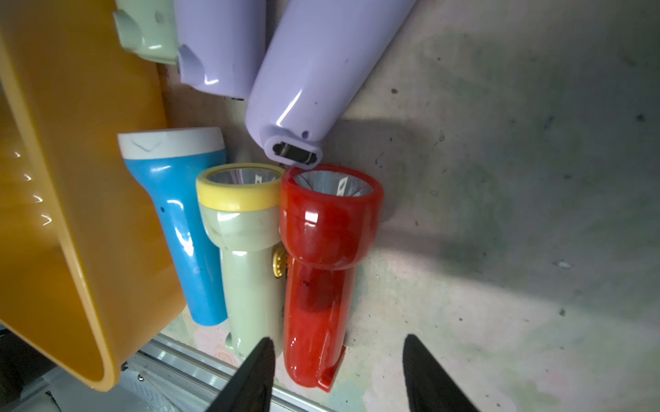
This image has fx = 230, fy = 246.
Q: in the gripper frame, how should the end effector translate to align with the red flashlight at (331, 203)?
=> Left 0.001 metres / up 0.052 metres.
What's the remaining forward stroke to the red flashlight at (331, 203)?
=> Approximately 0.016 metres.
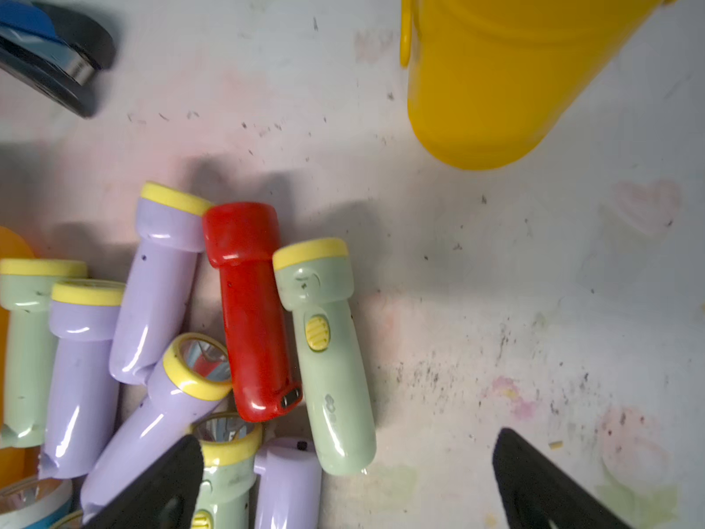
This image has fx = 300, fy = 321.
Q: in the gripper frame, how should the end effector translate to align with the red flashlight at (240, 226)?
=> Left 0.060 metres / up 0.032 metres.
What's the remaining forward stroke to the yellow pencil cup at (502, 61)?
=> Approximately 0.065 metres.
